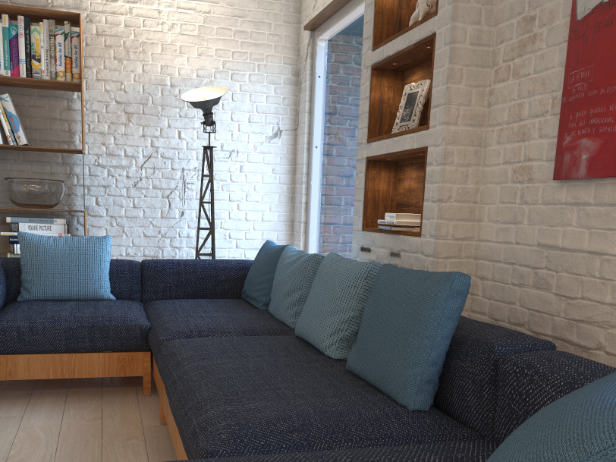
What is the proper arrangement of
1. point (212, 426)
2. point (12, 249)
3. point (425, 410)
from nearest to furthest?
1. point (212, 426)
2. point (425, 410)
3. point (12, 249)

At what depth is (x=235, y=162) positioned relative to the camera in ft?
17.3

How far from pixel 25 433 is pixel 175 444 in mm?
870

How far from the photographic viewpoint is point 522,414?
5.30 feet

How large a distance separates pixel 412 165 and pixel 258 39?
238 cm

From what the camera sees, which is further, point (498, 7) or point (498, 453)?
point (498, 7)

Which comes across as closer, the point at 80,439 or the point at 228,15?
the point at 80,439

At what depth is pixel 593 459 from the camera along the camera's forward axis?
89 centimetres

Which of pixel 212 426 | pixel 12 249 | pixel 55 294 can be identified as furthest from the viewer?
pixel 12 249

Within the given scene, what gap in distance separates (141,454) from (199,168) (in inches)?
117

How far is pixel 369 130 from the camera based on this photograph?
3470 millimetres

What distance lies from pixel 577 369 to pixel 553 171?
945mm

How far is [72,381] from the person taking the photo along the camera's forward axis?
11.7ft

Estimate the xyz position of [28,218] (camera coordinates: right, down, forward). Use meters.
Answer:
(-1.90, -0.08, 4.52)

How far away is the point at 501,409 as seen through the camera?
5.65ft

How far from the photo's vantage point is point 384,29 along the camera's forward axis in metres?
3.47

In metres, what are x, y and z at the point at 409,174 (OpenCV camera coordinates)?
(0.50, -0.27, 3.39)

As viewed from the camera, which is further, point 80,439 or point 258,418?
point 80,439

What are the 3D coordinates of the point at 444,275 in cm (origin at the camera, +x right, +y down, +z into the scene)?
(40, 13, 194)

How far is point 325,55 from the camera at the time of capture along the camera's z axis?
5.08m

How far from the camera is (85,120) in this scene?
4.93 meters

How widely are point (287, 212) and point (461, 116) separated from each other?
280 centimetres

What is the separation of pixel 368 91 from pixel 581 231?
63.6 inches
